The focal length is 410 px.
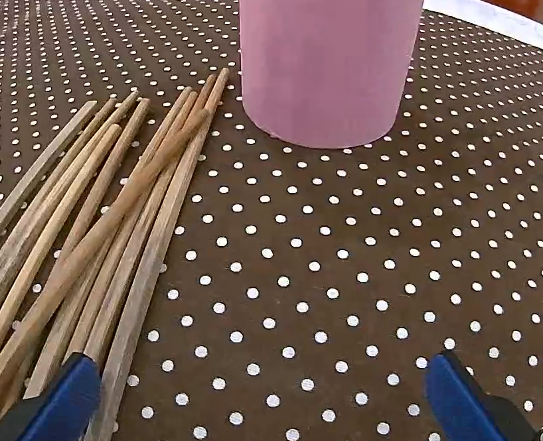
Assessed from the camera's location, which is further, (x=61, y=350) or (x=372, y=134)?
(x=372, y=134)

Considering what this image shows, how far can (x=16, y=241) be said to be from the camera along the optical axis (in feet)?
0.475

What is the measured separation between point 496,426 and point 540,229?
12.2 centimetres

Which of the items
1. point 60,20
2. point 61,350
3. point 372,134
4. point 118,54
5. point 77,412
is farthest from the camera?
point 60,20

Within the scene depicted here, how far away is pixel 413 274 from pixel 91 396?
115mm

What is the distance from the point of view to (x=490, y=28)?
11.68 inches

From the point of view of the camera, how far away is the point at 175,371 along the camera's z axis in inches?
4.69

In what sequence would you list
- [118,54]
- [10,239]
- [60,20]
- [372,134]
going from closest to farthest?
[10,239], [372,134], [118,54], [60,20]

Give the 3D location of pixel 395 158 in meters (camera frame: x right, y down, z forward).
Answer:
(0.057, -0.029, 0.181)

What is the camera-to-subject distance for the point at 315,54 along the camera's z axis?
15.0 centimetres

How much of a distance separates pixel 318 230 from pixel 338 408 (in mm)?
67

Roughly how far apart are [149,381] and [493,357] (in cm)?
11.6

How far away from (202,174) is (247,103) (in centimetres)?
4.6

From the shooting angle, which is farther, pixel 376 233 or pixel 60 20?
pixel 60 20

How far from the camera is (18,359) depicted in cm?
11.4

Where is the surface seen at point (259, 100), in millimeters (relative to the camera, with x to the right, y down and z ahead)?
(-5, -55, 182)

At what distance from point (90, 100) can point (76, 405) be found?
17.2cm

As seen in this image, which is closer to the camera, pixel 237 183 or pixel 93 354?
pixel 93 354

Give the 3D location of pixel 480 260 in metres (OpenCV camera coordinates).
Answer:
(0.083, 0.015, 0.147)

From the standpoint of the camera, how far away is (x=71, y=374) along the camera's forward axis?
9.2cm

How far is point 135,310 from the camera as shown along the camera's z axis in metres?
0.130

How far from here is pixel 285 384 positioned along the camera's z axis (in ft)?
0.387

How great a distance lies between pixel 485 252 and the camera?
14.9 centimetres
